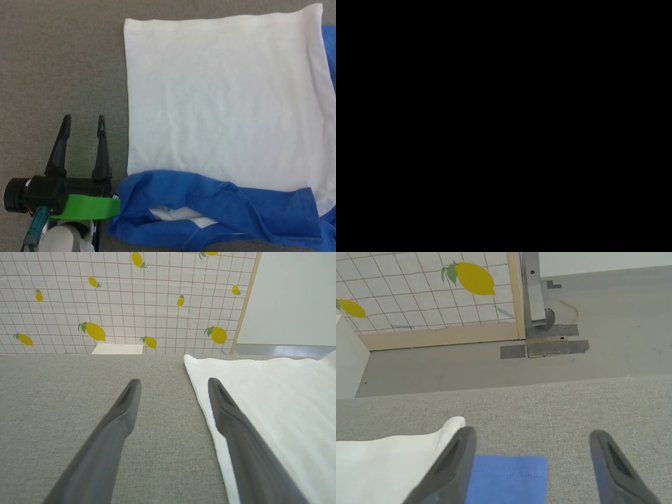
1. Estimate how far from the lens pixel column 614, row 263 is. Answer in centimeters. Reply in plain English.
Depth: 84.1 cm.
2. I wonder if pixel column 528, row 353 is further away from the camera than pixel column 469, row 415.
Yes
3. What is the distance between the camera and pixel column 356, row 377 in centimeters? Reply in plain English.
83.6 cm.
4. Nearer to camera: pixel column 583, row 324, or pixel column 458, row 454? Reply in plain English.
Pixel column 458, row 454 is in front.
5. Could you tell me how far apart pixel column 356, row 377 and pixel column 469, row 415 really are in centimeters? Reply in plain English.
Roughly 67.1 cm.
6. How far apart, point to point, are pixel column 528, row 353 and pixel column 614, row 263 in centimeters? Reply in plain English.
I'd say 36.2 cm.
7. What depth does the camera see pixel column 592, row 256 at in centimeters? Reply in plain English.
I'd estimate 82.8 cm.
